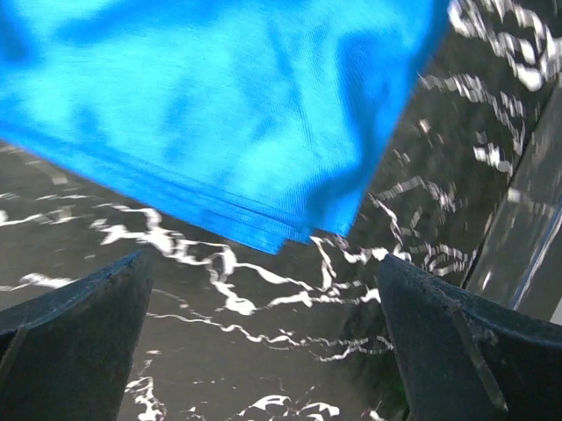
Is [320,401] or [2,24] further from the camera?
[320,401]

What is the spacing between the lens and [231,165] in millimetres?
228

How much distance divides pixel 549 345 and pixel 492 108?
0.268m

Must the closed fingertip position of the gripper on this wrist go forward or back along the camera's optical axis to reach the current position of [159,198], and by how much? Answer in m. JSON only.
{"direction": "forward", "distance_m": 0.071}

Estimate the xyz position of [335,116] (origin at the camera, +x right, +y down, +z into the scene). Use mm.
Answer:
(34, -59, 240)

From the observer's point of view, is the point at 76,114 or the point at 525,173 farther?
the point at 525,173

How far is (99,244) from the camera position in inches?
8.56

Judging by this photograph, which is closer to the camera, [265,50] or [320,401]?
[265,50]

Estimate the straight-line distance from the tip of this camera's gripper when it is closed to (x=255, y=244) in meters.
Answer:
0.098

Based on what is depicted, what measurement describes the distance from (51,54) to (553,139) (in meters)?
0.361

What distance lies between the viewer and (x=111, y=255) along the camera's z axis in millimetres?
221

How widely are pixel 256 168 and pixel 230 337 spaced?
11.9 centimetres

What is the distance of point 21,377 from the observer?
0.070 metres

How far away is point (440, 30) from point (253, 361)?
26.2cm

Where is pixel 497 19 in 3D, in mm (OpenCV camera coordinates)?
(150, -133, 267)

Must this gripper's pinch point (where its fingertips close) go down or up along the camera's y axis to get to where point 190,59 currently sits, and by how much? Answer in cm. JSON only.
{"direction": "up", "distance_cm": 10.2}

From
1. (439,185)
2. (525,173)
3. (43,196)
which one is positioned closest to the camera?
(43,196)

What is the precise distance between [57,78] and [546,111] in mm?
343

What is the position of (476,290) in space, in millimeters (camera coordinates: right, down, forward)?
(169, 70, 330)

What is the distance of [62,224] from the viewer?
20.8cm

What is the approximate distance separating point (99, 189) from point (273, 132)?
10.6 centimetres

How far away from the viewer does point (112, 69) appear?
19.5 centimetres

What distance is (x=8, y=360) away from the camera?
6.6 centimetres

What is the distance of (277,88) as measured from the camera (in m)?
0.225

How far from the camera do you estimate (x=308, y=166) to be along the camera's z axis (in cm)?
24.2

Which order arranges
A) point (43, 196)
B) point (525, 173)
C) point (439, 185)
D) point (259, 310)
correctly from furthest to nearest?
point (525, 173) > point (439, 185) > point (259, 310) > point (43, 196)

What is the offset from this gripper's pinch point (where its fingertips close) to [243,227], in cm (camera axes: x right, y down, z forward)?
(-1.7, -0.8, 9.1)
